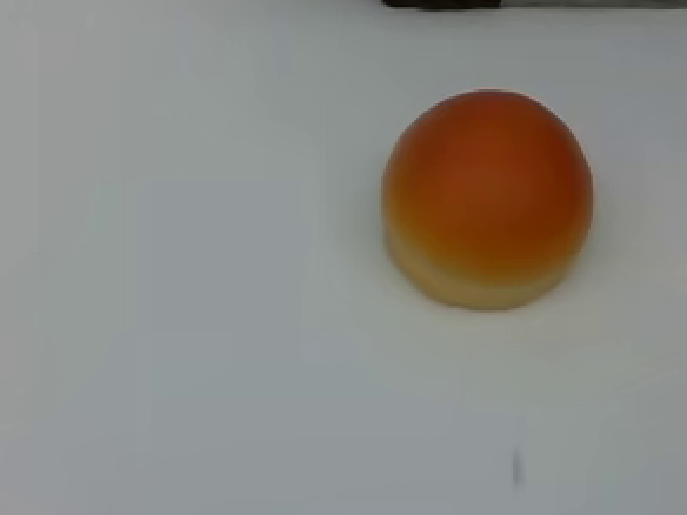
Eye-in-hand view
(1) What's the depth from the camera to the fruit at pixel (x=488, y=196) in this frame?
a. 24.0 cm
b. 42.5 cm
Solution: b.
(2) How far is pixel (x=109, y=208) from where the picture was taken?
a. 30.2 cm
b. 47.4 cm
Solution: b.
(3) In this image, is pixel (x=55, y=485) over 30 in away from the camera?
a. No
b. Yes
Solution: a.
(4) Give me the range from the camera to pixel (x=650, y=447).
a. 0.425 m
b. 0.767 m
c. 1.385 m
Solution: a.
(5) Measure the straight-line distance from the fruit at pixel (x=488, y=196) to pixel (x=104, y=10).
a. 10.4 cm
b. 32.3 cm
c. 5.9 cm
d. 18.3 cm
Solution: d.
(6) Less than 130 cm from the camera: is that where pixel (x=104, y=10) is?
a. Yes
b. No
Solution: a.
